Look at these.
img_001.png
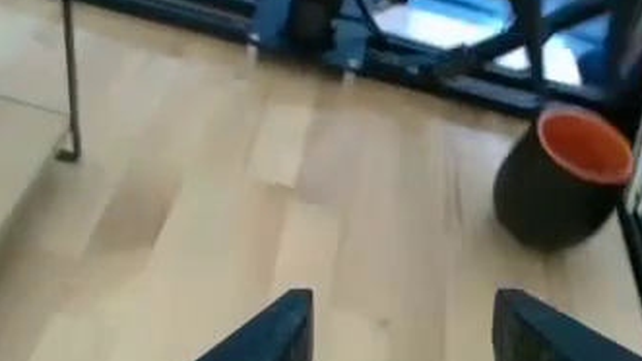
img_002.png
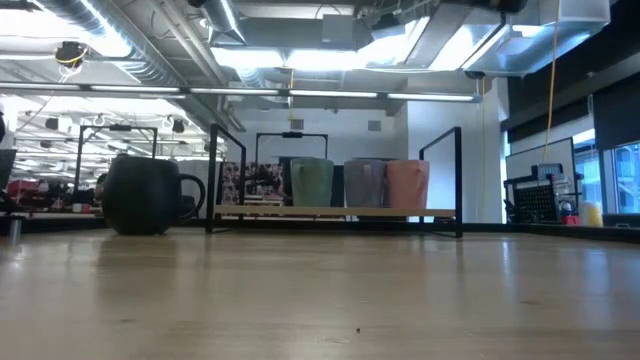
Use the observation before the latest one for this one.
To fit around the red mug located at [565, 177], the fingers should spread 10.0 cm.
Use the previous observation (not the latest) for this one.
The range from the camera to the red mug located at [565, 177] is 50.9 cm.
